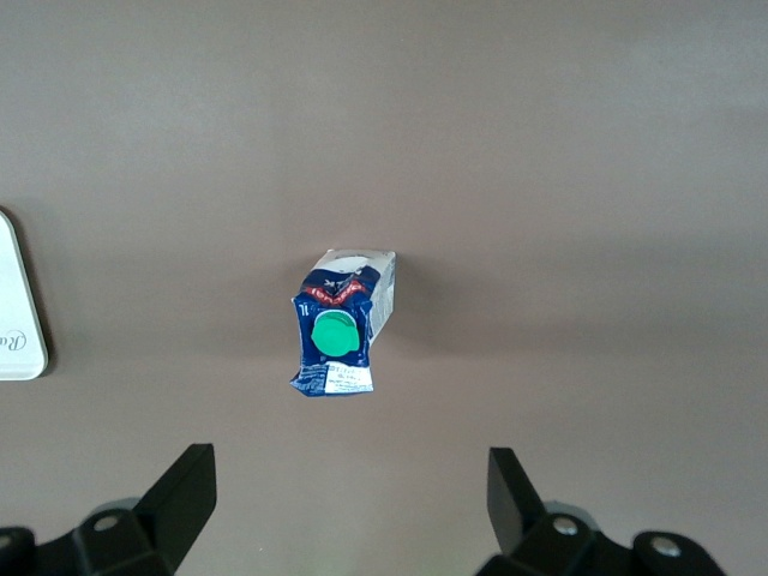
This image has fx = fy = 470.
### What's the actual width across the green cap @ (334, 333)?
3 cm

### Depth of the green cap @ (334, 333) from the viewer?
33 cm

